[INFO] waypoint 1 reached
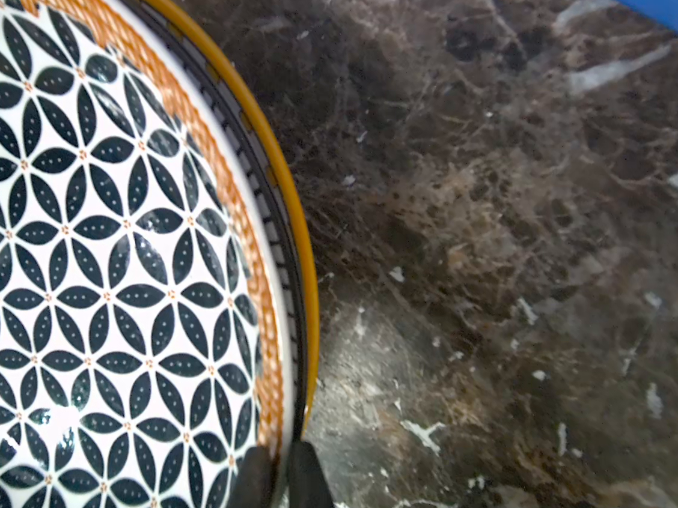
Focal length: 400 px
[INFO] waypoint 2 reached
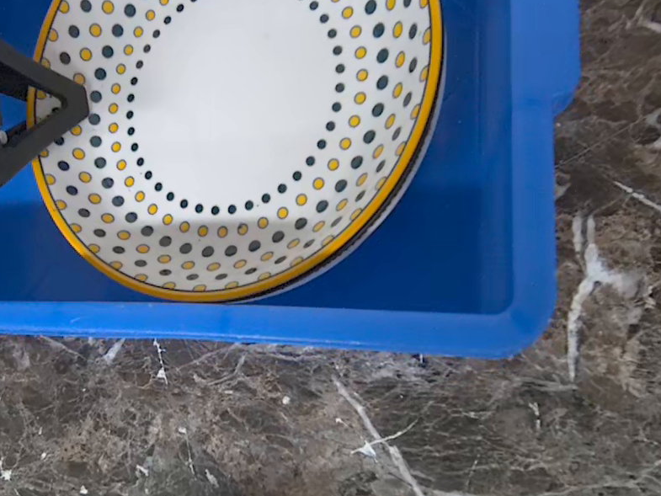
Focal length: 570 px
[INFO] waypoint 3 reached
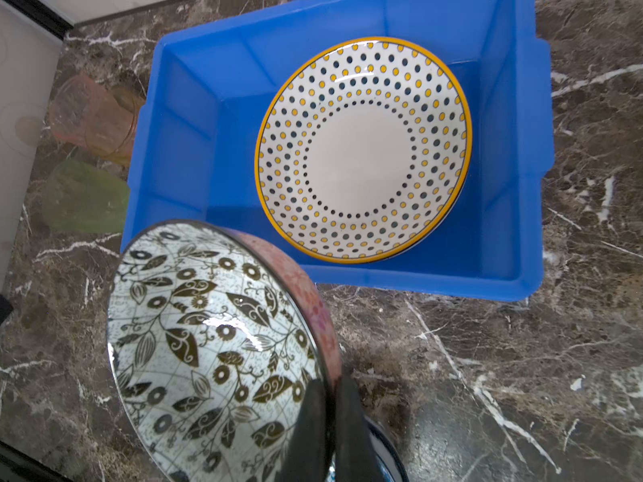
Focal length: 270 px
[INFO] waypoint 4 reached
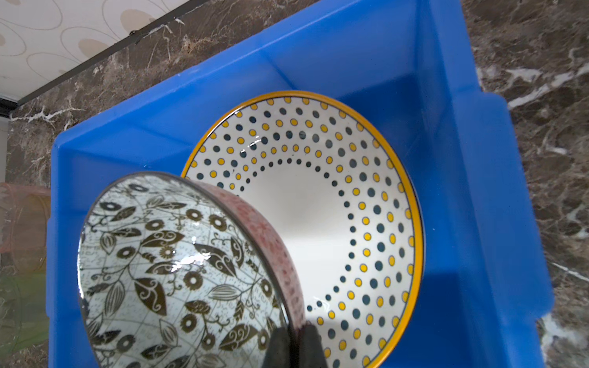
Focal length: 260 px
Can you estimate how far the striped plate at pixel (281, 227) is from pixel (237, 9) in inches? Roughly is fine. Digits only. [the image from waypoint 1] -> 3
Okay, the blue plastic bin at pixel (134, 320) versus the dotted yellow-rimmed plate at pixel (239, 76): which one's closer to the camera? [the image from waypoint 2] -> blue plastic bin
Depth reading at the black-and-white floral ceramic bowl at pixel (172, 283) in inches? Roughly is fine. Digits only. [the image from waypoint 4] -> 6
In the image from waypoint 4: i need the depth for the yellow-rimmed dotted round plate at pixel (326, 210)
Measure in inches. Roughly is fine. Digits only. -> 8
